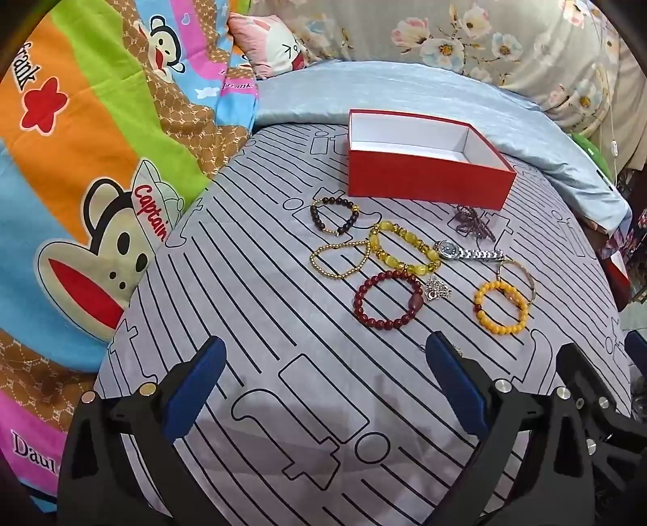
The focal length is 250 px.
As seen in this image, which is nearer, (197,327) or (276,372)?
(276,372)

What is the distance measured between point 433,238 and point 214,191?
0.304m

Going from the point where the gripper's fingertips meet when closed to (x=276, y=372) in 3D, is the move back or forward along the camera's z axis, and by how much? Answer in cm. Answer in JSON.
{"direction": "forward", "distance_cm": 5.1}

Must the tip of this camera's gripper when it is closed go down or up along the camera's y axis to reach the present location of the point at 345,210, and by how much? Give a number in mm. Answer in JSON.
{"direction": "up", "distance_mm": 98}

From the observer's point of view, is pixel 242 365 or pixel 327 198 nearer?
pixel 242 365

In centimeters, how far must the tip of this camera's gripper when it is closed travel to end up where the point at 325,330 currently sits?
7.6

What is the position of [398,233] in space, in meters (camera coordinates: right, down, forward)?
(0.083, -0.032, 0.266)

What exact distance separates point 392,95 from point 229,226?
1.835 feet

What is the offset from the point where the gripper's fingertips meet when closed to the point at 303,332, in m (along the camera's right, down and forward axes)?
(-0.017, 0.024, 0.072)

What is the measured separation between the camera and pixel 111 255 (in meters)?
0.201

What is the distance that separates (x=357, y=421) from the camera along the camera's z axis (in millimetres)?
154

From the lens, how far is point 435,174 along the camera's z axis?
0.265 m

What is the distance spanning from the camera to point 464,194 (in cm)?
27.8

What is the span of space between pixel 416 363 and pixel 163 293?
25.7 centimetres

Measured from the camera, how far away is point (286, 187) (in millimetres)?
329

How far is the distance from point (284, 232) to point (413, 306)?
158 millimetres

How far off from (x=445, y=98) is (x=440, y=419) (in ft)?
2.603

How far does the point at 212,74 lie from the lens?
470mm

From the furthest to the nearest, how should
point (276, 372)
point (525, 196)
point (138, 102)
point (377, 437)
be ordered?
point (525, 196), point (138, 102), point (276, 372), point (377, 437)

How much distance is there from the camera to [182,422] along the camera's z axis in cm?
6.2

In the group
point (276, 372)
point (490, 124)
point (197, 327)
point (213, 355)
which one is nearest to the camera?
point (213, 355)

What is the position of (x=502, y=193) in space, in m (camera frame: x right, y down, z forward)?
(0.243, -0.094, 0.264)

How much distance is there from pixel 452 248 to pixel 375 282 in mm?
99

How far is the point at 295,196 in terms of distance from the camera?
12.45 inches

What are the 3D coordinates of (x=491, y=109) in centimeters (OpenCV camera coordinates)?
(56.2, -51.3, 56.9)

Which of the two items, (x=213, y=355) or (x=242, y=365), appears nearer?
(x=213, y=355)

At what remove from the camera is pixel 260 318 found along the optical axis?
21.3 cm
